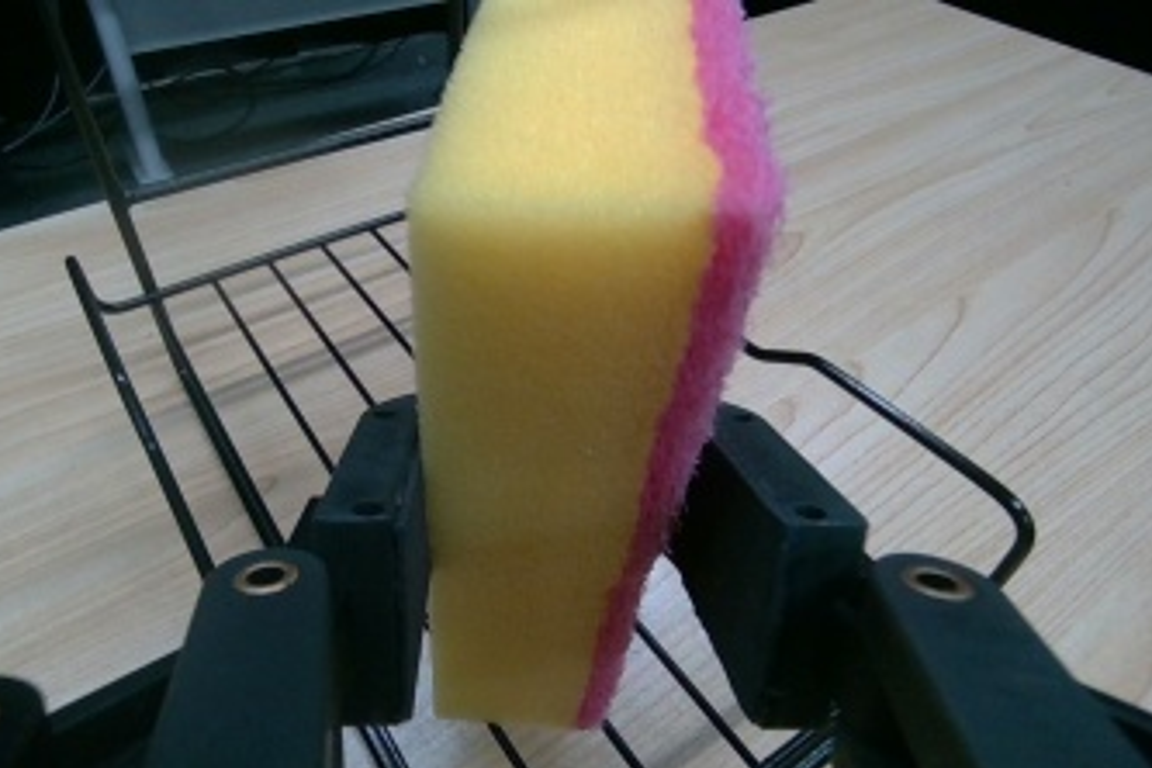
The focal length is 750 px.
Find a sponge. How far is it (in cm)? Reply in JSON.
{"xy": [596, 195], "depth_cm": 4.9}
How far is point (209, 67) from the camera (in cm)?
170.8
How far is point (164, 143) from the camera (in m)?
1.571
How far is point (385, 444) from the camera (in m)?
0.088
